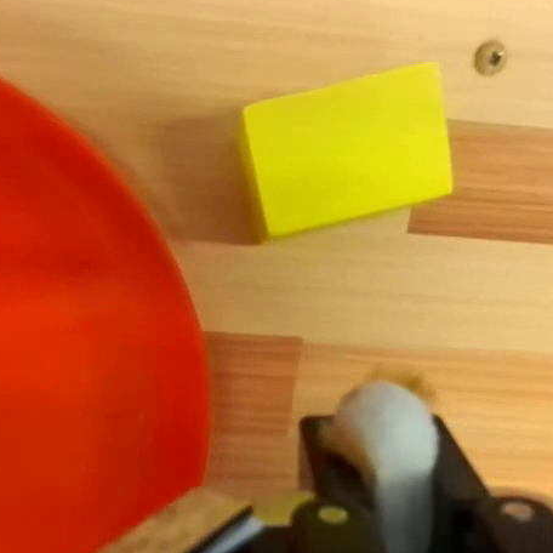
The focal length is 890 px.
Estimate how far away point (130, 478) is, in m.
0.238
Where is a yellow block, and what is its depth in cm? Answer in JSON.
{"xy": [345, 144], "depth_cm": 18.0}
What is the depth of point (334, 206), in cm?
18.6
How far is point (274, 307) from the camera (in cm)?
22.8
